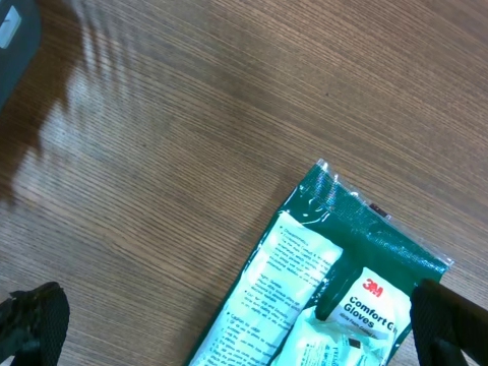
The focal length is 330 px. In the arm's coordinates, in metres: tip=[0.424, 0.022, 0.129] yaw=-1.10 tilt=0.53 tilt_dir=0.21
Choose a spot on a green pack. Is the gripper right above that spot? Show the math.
Green pack: at (334, 262)
Where the gripper would land: (208, 242)
Gap right in the image: about 0.088 m
Gap up in the image: about -0.014 m
Image right, in the arm's axes = (cos(yaw), sin(yaw)) = (cos(-1.10), sin(-1.10)) = (0.454, -0.891)
Image up, in the arm's axes = (-sin(yaw), cos(yaw)) = (0.891, 0.454)
Move = gap right * image right + gap up * image up = 0.088 * (0.454, -0.891) + (-0.014) * (0.891, 0.454) = (0.027, -0.085) m
Target = tip + move = (0.424, 0.022) + (0.027, -0.085) = (0.451, -0.063) m
Length of the move = sqrt(0.027^2 + (-0.085)^2) = 0.089 m
Lined up (within 0.02 m)? 0.089 >= 0.02, so no
